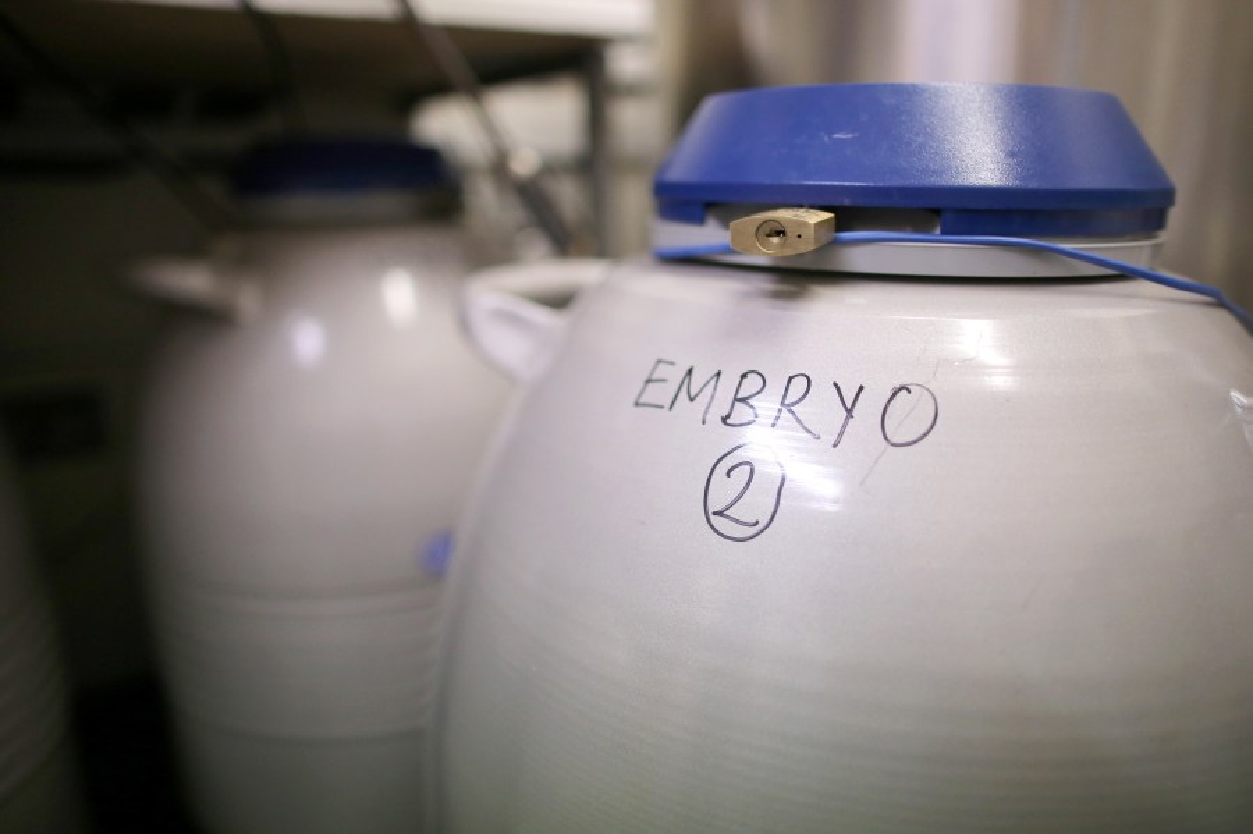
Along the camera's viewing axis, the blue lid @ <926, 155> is 45.0cm out.
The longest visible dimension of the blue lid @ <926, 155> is 19.5cm.
